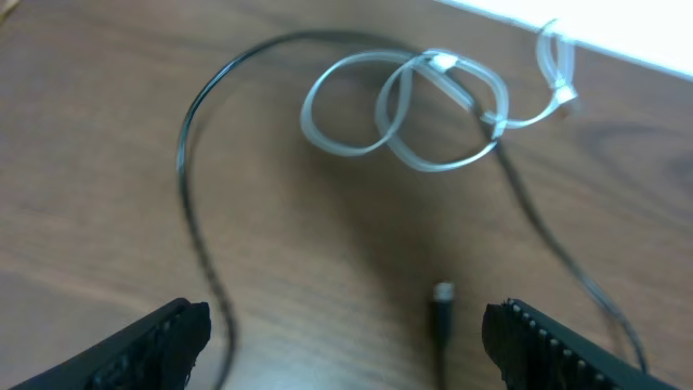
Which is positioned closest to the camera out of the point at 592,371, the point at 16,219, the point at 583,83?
the point at 592,371

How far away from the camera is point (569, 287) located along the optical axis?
27.9 centimetres

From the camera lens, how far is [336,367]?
0.25 metres

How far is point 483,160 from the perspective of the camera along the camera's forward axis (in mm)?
304

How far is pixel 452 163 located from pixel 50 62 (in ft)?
1.19

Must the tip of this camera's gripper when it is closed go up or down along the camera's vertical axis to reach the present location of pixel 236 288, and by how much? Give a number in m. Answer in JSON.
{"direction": "down", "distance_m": 0.036}

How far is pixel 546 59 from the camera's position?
33.6 cm

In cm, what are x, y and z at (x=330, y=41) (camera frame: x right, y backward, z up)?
(-1.7, -32.8, 14.4)

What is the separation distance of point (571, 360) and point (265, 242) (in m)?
0.23

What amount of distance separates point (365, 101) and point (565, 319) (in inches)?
9.50

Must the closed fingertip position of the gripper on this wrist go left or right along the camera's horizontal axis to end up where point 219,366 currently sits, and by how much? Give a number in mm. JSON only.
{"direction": "left", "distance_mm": 91}

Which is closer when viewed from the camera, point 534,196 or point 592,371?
point 592,371

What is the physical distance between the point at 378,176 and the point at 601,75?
0.797 feet

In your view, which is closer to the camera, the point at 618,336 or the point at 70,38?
the point at 618,336

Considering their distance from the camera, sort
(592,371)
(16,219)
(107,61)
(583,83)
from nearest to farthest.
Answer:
1. (592,371)
2. (16,219)
3. (107,61)
4. (583,83)

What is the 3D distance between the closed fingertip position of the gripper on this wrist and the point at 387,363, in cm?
18.6

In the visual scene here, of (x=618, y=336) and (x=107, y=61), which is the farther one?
(x=107, y=61)

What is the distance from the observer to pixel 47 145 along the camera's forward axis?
0.28m

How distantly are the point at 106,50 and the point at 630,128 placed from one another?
482mm

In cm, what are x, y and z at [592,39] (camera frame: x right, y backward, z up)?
(22.8, -32.6, 14.6)

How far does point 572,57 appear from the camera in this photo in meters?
0.34

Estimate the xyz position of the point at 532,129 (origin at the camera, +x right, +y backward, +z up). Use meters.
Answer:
(0.165, -0.315, 0.060)

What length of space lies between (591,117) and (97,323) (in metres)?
0.44

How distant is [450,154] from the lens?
0.30 meters

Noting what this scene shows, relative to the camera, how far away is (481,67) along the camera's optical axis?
0.33 meters

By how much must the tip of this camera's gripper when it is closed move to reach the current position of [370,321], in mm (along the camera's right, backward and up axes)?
(18, -169, -60)

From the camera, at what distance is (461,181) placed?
29.8 centimetres
